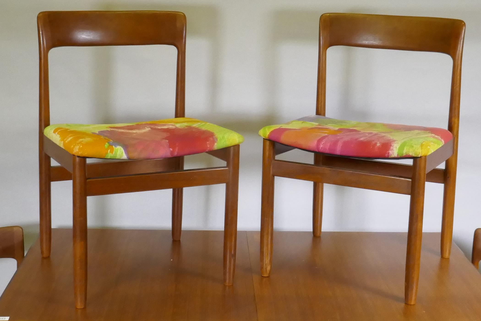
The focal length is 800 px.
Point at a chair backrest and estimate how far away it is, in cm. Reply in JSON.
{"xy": [109, 35], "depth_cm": 257.7}
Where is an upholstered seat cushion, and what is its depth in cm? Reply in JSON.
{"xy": [143, 139], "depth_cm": 223.7}
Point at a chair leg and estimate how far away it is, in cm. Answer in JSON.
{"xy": [79, 232], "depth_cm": 220.2}
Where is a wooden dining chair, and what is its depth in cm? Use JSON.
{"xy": [128, 138], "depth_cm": 224.4}
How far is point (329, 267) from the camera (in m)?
2.607
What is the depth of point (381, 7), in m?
2.878
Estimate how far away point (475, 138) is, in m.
2.983
